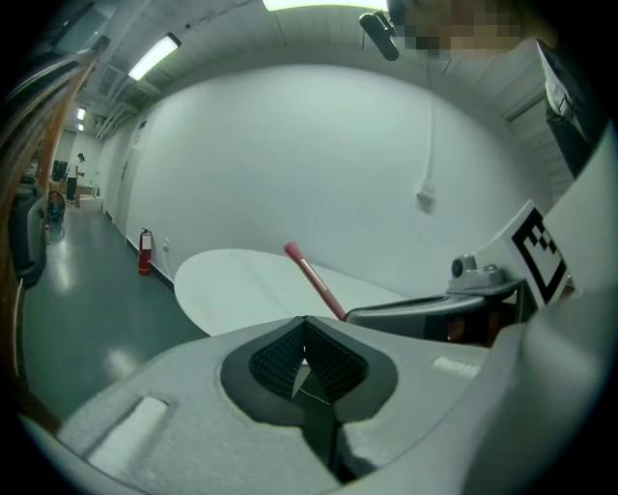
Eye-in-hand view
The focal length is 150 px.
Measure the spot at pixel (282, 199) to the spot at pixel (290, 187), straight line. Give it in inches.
About 3.2 inches.
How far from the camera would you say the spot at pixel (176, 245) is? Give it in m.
About 0.985 metres.
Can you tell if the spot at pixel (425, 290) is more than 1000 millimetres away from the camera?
No.
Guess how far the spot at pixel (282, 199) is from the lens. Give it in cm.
About 78.3 centimetres.
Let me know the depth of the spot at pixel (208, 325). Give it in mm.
About 192 millimetres.
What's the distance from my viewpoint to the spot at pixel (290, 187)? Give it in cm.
About 76.9 centimetres.
